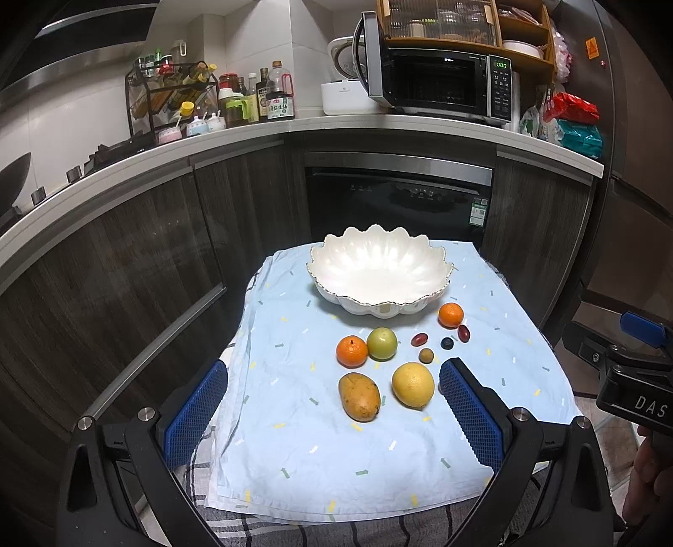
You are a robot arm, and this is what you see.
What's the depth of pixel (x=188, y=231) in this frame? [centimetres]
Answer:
The depth is 52 cm.
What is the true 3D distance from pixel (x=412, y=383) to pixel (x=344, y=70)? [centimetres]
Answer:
Approximately 122 cm.
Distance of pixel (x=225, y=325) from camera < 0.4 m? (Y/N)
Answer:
N
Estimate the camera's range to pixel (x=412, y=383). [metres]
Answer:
Around 0.29 m.
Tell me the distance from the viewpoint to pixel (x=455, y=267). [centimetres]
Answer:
About 57 cm from the camera.
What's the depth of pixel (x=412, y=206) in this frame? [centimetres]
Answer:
It's roughly 72 cm from the lens.
